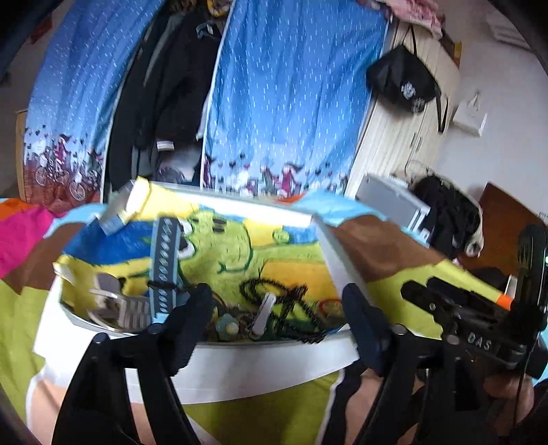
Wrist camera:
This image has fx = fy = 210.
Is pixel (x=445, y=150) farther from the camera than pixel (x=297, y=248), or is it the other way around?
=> pixel (x=445, y=150)
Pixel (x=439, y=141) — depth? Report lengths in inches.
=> 38.9
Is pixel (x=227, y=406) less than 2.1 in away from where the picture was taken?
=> no
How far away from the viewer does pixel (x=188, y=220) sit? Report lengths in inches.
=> 12.2
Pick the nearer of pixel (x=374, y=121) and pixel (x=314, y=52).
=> pixel (x=314, y=52)
